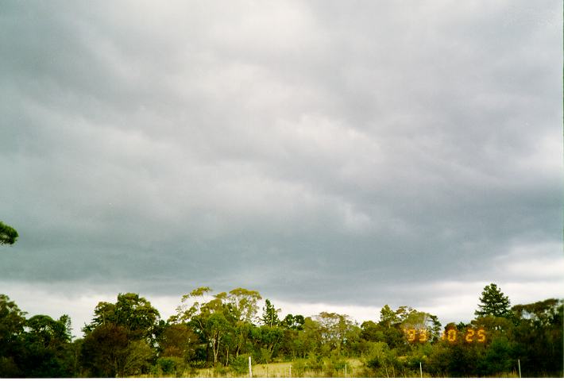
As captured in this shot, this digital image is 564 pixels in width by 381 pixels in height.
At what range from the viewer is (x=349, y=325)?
123 ft

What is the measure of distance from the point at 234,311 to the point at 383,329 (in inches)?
546

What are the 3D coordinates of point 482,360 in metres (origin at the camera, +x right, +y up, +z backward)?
(9.88, -8.40, -19.97)

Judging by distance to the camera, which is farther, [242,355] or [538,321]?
[242,355]

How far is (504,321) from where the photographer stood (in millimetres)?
28000

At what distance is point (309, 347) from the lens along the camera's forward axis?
32.6 meters

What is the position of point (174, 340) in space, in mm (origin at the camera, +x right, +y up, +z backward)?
(-7473, -10452, -28141)

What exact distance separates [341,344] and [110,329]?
21397 millimetres

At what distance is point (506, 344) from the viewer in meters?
19.4

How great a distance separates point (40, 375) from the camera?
61.6 feet

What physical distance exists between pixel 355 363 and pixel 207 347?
35.7ft

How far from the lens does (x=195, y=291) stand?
34062mm

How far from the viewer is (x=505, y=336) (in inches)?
800

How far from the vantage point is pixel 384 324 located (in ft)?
138

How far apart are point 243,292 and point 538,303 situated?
22.4m

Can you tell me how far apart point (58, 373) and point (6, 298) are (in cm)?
513

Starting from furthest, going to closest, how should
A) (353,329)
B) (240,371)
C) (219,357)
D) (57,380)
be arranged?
(353,329) > (219,357) > (240,371) > (57,380)

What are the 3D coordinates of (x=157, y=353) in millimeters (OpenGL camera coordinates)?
(-8435, -11076, -27500)

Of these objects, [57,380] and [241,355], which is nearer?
[57,380]

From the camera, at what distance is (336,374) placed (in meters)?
23.0

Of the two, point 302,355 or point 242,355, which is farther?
point 302,355

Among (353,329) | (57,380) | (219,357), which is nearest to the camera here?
(57,380)

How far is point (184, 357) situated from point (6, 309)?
11.6 meters
